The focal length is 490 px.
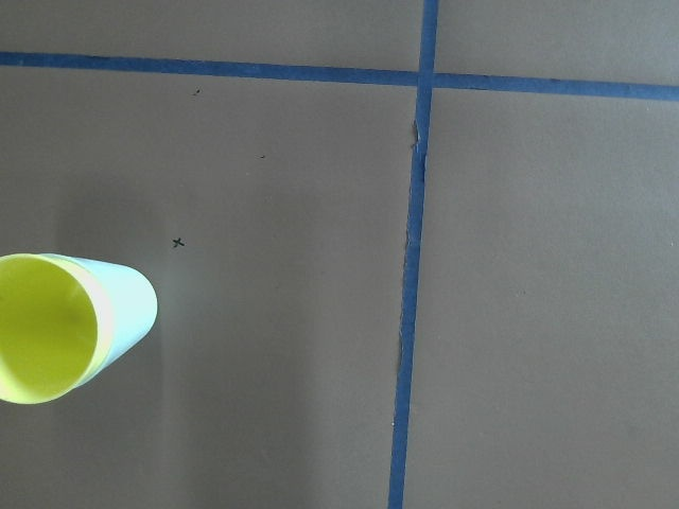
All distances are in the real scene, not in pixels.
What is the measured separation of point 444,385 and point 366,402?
0.182ft

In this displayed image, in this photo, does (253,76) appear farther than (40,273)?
Yes

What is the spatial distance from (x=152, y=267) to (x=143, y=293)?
0.104 feet

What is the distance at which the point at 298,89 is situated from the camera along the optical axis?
13.47 inches

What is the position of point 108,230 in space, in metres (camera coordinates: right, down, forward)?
(-0.165, -0.016, 0.348)

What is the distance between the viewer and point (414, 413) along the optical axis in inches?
13.54

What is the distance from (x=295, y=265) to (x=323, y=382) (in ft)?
0.28

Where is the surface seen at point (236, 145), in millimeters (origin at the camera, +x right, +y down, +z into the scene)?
(-74, -75, 344)

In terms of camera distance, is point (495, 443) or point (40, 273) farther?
point (495, 443)

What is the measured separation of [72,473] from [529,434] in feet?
1.07

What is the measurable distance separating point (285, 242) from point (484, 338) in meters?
0.15

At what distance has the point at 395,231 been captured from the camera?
34.2cm

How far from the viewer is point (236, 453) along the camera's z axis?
1.141 ft

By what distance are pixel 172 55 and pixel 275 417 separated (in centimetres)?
26.5

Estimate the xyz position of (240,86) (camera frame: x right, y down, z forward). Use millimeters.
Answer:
(-70, -117, 343)

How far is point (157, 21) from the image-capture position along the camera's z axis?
34.4cm

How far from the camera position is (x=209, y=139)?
345 millimetres

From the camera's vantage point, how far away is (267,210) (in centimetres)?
34.4

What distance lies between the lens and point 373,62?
340mm

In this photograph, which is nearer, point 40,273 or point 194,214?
point 40,273

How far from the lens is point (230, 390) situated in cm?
34.7
